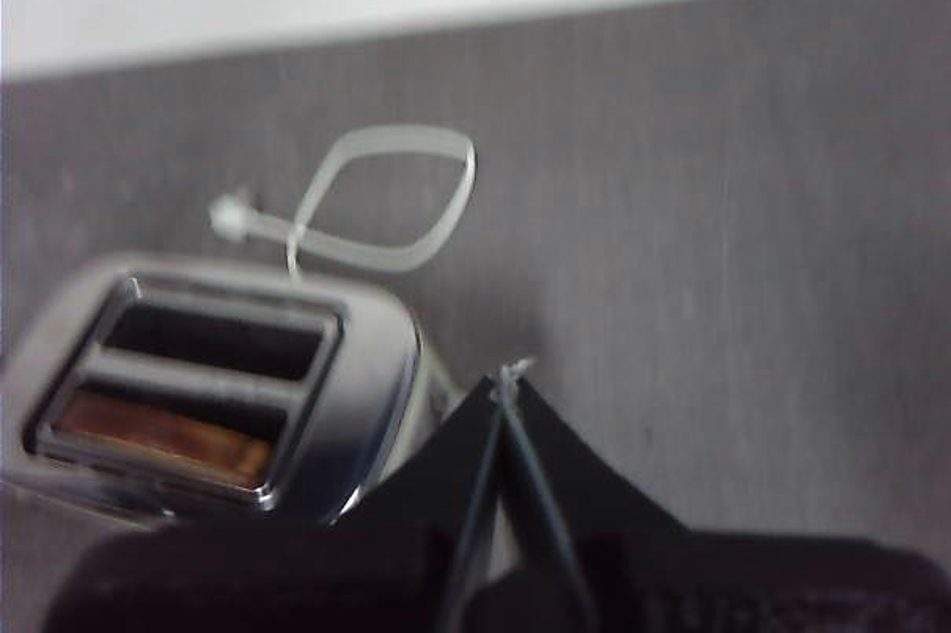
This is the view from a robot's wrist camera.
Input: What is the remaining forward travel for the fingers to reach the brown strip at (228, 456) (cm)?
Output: 19.3
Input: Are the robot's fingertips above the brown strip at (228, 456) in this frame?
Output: yes
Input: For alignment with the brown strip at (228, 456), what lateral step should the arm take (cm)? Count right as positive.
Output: -14.9
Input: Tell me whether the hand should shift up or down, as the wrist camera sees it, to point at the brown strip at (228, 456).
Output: down
